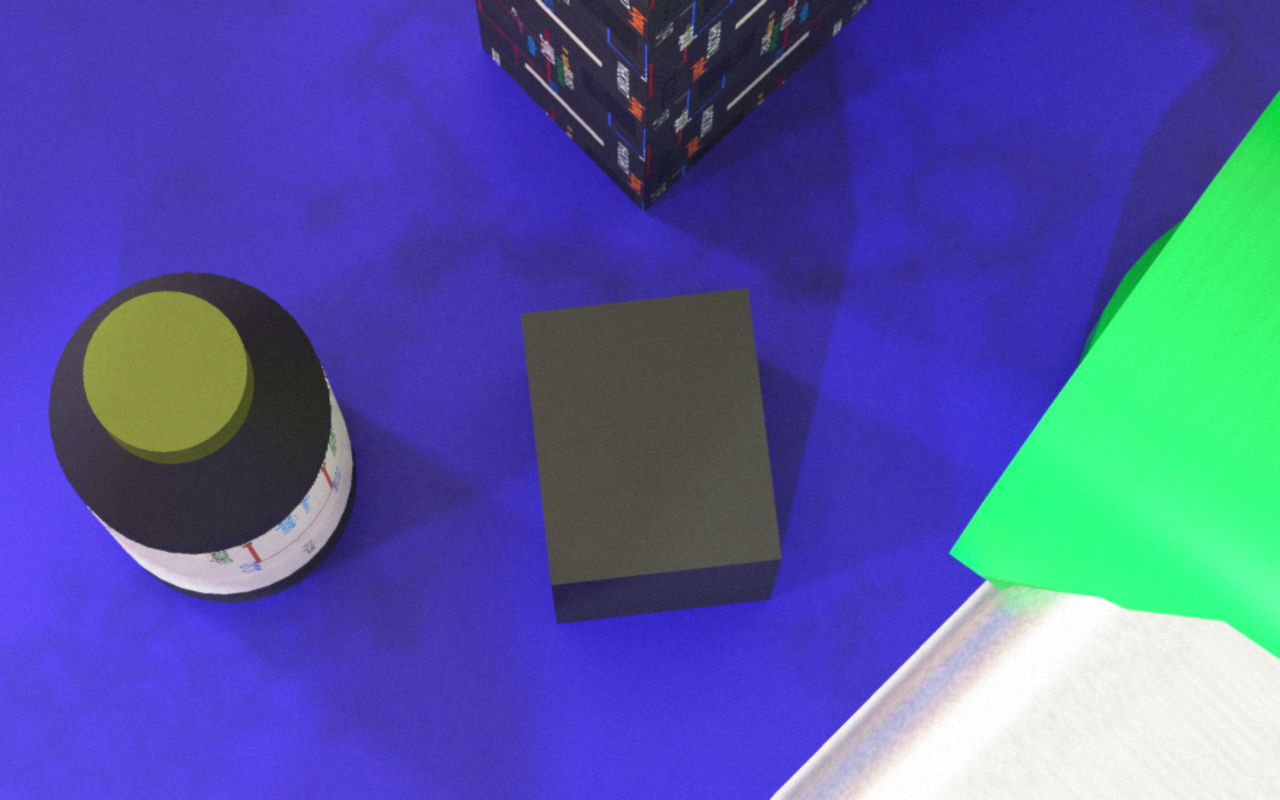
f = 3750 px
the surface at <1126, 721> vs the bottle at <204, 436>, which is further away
the bottle at <204, 436>
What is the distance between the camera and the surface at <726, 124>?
80.8 centimeters
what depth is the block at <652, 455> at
74.4 centimeters
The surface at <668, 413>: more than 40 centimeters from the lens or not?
yes
